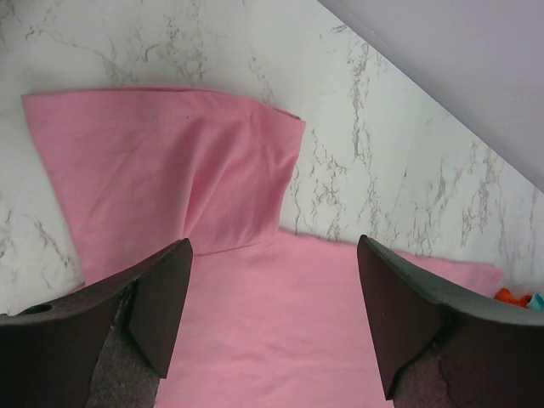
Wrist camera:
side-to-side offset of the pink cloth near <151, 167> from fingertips left 80 millimeters
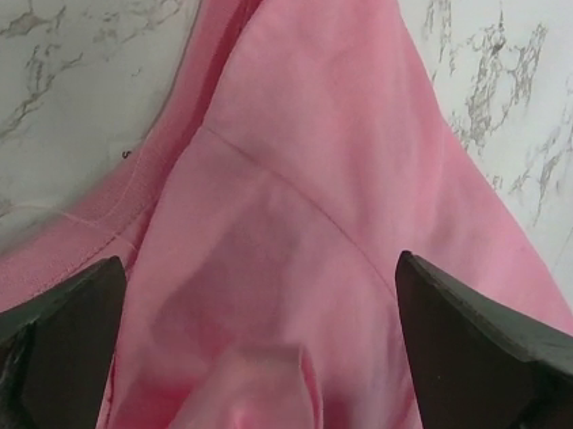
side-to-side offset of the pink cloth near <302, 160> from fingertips right 17 millimeters
